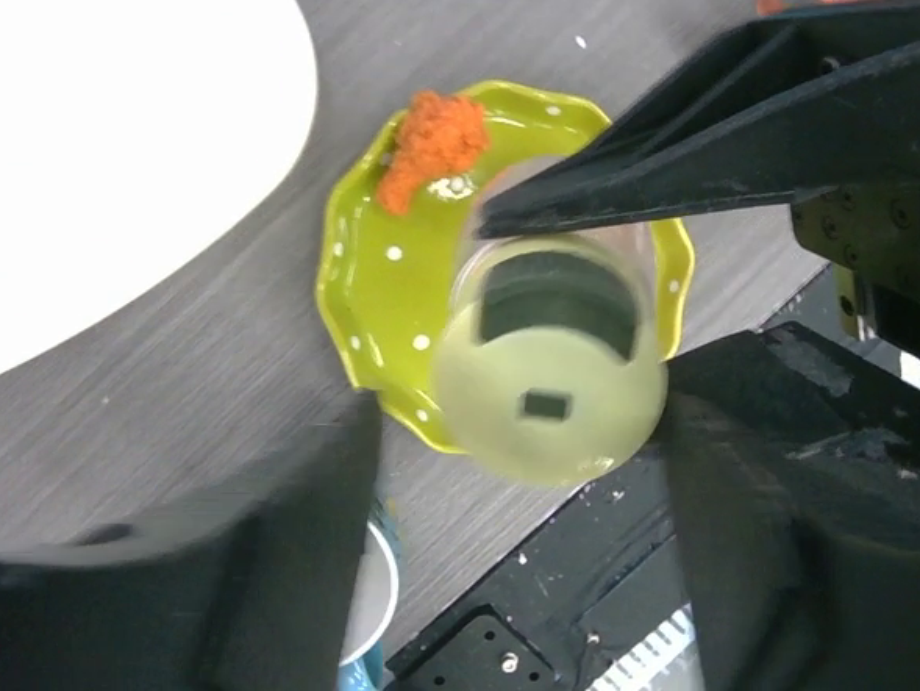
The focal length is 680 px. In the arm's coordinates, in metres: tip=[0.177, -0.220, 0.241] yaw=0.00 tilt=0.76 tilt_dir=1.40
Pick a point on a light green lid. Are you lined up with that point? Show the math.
Light green lid: pixel (555, 355)
Where the gripper would land if lowered vertically: (471, 298)
Offset right in the image ≈ 0.002 m
Offset up in the image ≈ 0.014 m, ignoring height (the point only appears below the landing spot because of the viewpoint)
Image right, in the arm's axes = (cos(yaw), sin(yaw)) = (cos(0.00), sin(0.00)) = (1.000, 0.000)
Image up, in the arm's axes = (-sin(yaw), cos(yaw)) = (0.000, 1.000)
Move = offset right * image right + offset up * image up = 0.002 * (1.000, 0.000) + 0.014 * (0.000, 1.000) = (0.002, 0.014) m
Target = tip + move = (0.177, -0.220) + (0.002, 0.014) = (0.179, -0.206) m
Length of the move = sqrt(0.002^2 + 0.014^2) = 0.014 m
Lined up (within 0.02 m)? 0.014 < 0.02, so yes
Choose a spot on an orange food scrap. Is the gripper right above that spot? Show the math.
Orange food scrap: pixel (430, 144)
Where the gripper would land if lowered vertically: (471, 298)
Offset right in the image ≈ -0.021 m
Offset up in the image ≈ 0.077 m
Image right, in the arm's axes = (cos(yaw), sin(yaw)) = (cos(0.00), sin(0.00)) = (1.000, 0.000)
Image up, in the arm's axes = (-sin(yaw), cos(yaw)) = (0.000, 1.000)
Move = offset right * image right + offset up * image up = -0.021 * (1.000, 0.000) + 0.077 * (0.000, 1.000) = (-0.021, 0.077) m
Target = tip + move = (0.177, -0.220) + (-0.021, 0.077) = (0.156, -0.143) m
Length of the move = sqrt((-0.021)^2 + 0.077^2) = 0.080 m
Lined up (within 0.02 m)? 0.080 >= 0.02, so no
